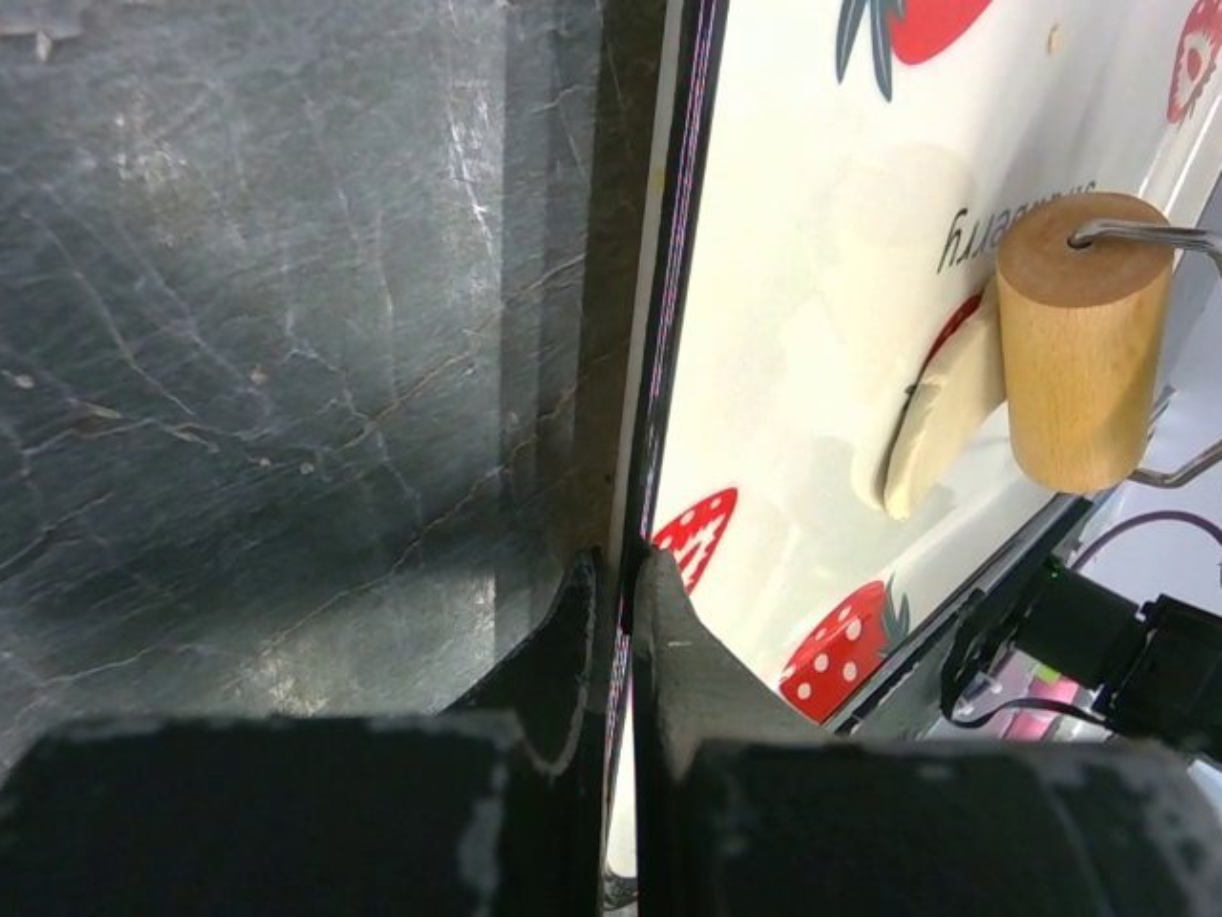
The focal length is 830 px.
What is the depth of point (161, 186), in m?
0.077
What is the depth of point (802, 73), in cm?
13.5
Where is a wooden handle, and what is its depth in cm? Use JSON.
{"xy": [1077, 295], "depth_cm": 20.9}
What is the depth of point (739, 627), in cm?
21.9
